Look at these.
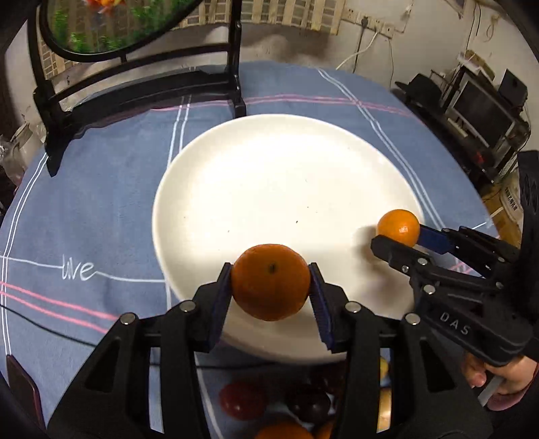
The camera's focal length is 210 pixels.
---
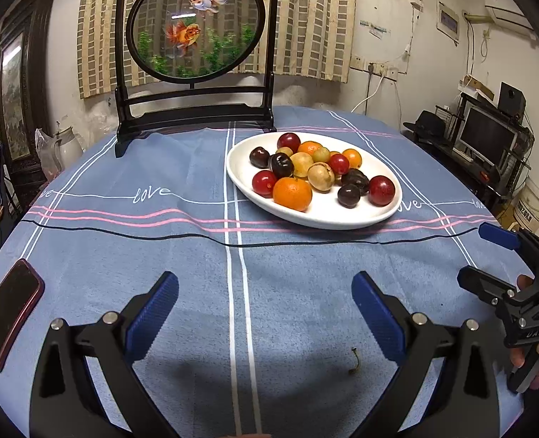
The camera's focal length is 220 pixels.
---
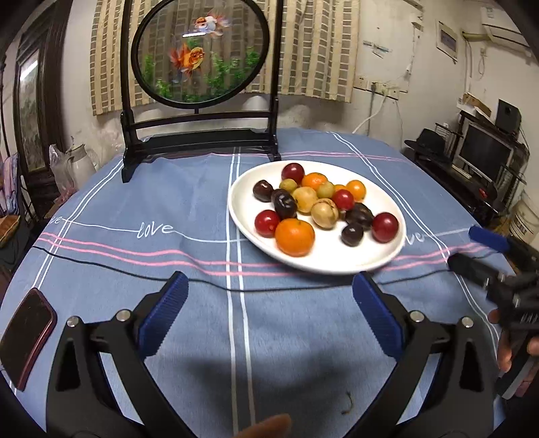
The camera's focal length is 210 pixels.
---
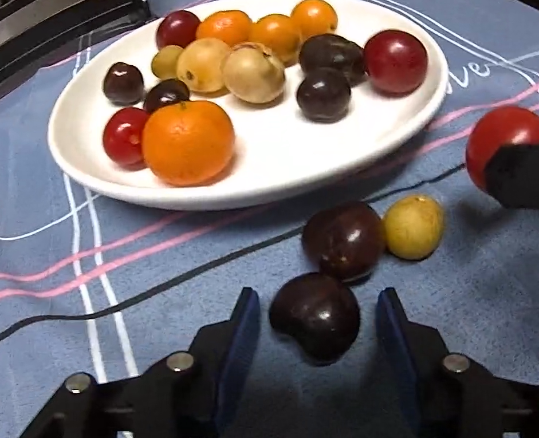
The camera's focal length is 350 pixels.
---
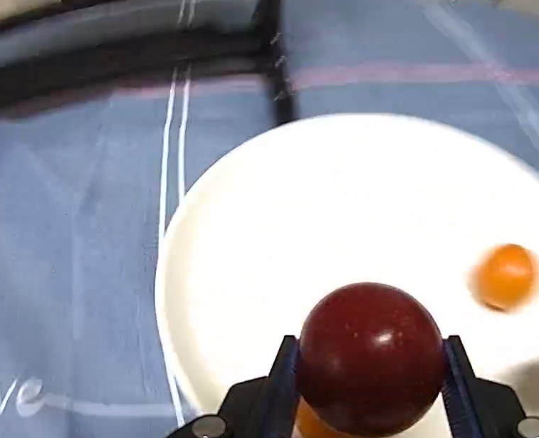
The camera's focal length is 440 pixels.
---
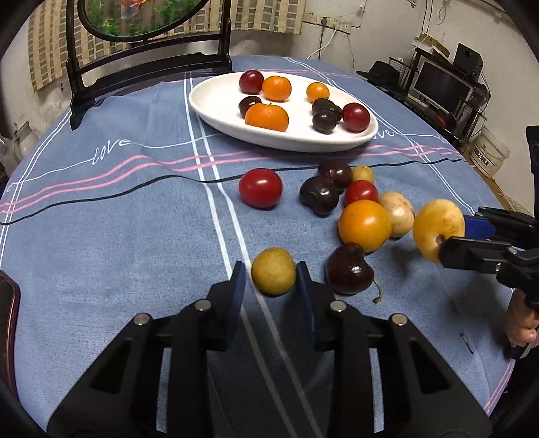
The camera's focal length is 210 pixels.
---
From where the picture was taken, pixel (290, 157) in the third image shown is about 45.8 centimetres away.
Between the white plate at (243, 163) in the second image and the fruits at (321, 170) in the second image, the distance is 11.6 centimetres.
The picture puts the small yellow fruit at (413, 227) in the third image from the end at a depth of 12.4 centimetres.
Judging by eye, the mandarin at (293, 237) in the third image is 21.5 centimetres from the camera.
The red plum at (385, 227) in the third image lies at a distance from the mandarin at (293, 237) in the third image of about 12.4 centimetres.
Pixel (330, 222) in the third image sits 25.7 centimetres from the camera.
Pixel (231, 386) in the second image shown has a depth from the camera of 11.5 centimetres.
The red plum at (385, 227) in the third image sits 23.6 centimetres from the camera.
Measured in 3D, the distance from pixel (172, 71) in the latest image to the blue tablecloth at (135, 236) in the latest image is 38.8 centimetres.
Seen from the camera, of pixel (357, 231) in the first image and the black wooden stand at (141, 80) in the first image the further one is the black wooden stand at (141, 80) in the first image.
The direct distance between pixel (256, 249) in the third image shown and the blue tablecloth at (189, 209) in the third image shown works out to 12.9 centimetres.
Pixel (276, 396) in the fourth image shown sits 11.2 centimetres from the camera.
